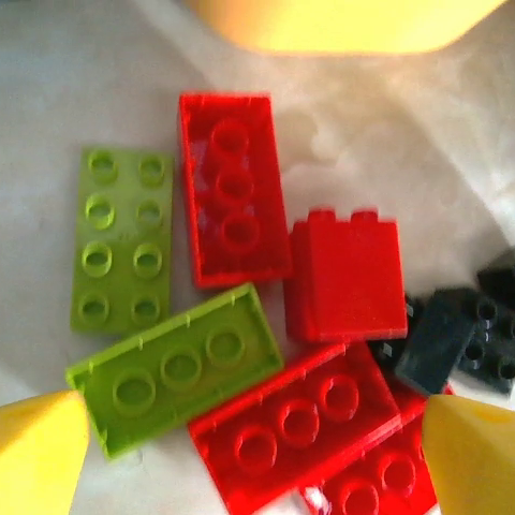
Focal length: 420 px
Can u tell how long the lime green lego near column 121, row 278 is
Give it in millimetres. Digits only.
62
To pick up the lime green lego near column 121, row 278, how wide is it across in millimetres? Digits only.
30
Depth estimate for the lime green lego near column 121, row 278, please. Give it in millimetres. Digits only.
138
